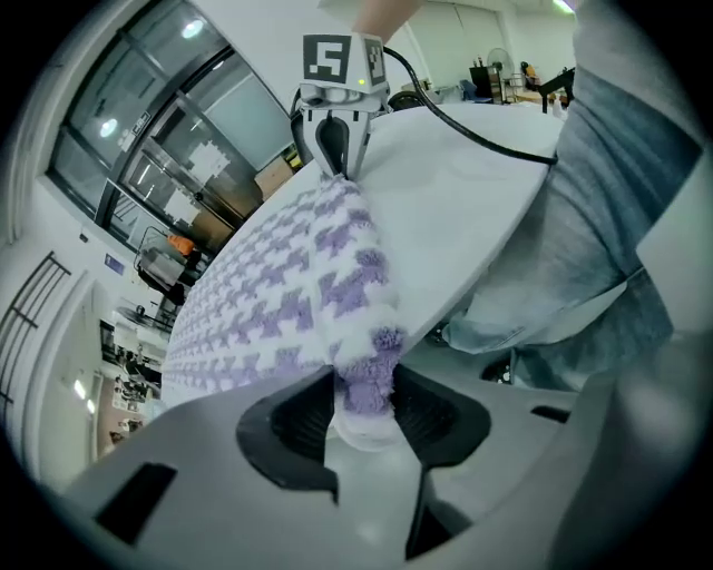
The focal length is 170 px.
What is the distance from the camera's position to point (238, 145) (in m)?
1.787

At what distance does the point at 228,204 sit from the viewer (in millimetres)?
2301

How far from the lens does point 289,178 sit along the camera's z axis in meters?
1.809

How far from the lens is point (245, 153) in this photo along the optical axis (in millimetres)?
1914

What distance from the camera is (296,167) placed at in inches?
76.20

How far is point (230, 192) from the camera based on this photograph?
2182 millimetres

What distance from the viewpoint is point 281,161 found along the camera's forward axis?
198.1 centimetres
